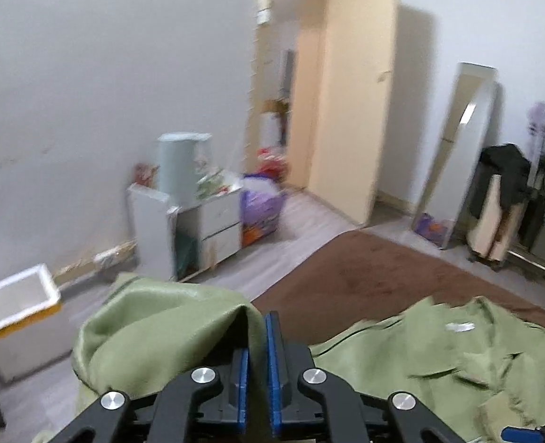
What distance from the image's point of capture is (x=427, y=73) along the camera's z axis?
180.7cm

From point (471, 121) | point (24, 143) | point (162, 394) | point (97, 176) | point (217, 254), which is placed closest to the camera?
point (162, 394)

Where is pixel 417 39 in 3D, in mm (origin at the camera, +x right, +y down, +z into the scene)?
(1126, -1429, 1735)

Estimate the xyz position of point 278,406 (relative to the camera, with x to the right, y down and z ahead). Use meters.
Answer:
(0.002, 0.047, 0.065)

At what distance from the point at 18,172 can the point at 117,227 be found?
0.49 meters

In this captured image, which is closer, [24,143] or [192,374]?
[192,374]

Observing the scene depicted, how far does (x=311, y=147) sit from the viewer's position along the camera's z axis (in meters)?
2.36

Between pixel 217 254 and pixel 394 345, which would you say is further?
pixel 217 254

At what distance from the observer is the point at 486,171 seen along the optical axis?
1572 mm

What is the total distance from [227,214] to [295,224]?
2.231 ft

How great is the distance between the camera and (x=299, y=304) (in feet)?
1.41

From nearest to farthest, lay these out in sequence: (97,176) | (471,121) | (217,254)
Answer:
1. (97,176)
2. (217,254)
3. (471,121)

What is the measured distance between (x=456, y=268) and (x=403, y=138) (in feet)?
5.81

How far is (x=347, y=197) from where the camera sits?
2032 millimetres

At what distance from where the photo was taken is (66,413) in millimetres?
500

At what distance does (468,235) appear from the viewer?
1.81 meters

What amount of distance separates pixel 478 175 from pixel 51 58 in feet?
7.69

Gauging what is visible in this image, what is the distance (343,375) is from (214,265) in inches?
38.93

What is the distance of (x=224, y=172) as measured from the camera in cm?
130.4

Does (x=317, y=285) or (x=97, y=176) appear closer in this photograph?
(x=317, y=285)

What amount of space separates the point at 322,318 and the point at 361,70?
1835 millimetres

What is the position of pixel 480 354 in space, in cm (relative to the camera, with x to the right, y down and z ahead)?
(34.3, 20.1, 35.0)

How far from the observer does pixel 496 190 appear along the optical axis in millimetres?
1454
